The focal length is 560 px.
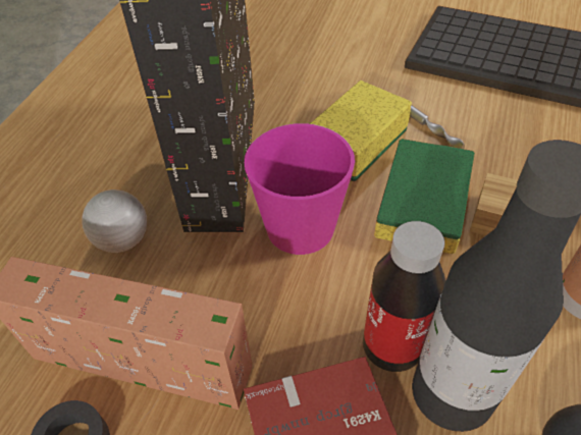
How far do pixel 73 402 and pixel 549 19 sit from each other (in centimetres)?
70.8

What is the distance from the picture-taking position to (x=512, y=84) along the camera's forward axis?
63.3cm

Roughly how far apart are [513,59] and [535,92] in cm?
5.2

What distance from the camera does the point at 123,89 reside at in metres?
0.672

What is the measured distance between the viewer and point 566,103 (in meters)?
0.622

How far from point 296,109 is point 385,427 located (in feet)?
1.240

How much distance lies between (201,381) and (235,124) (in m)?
0.213

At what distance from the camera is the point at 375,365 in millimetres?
428

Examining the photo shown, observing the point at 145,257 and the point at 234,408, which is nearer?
the point at 234,408

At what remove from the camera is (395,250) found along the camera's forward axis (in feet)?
1.110

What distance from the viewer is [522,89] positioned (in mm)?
632

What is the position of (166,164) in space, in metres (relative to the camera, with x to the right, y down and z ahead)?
(-0.102, -0.043, 0.454)

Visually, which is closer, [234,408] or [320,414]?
[320,414]

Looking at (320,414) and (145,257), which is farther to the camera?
(145,257)

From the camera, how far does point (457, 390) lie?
34.9cm

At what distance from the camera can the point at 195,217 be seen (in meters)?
0.503

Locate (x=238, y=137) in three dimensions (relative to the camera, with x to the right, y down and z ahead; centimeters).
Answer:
(-4.6, -7.0, 48.4)
